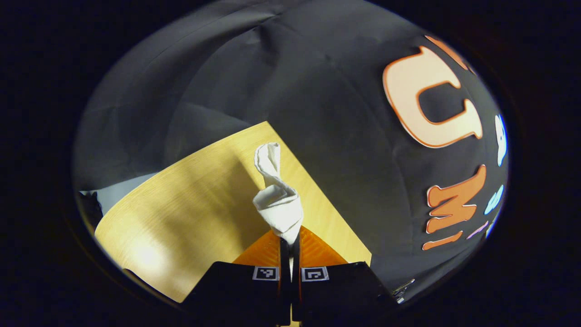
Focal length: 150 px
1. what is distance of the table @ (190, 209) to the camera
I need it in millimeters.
217
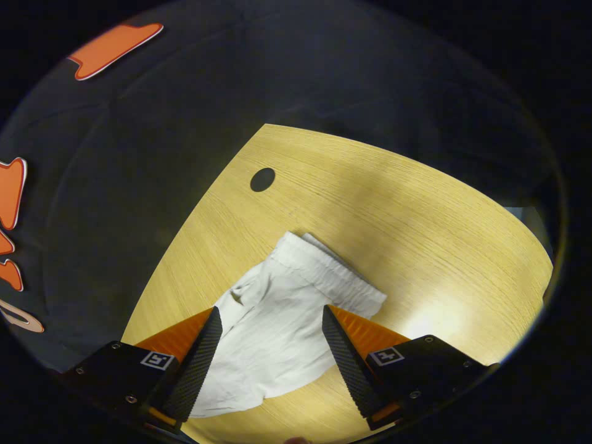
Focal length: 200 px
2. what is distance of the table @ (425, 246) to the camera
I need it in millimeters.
202
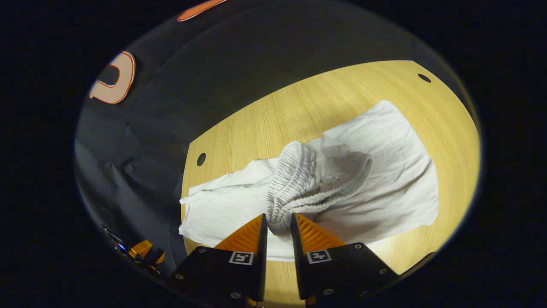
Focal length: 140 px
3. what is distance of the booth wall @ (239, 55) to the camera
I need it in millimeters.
239
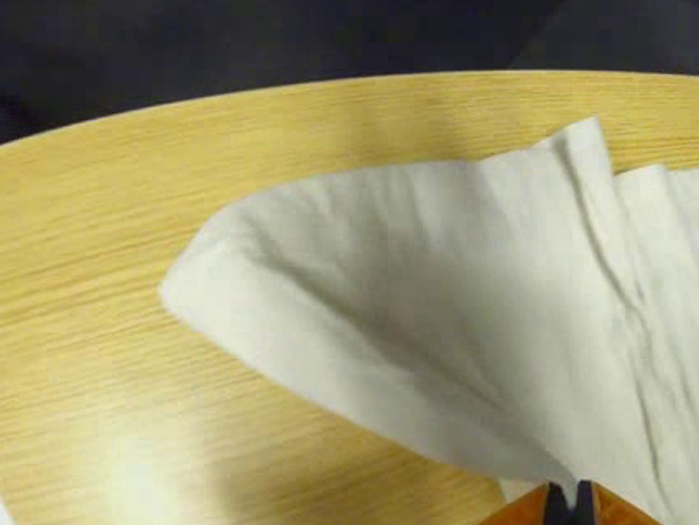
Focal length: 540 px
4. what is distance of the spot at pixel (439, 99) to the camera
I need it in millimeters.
258
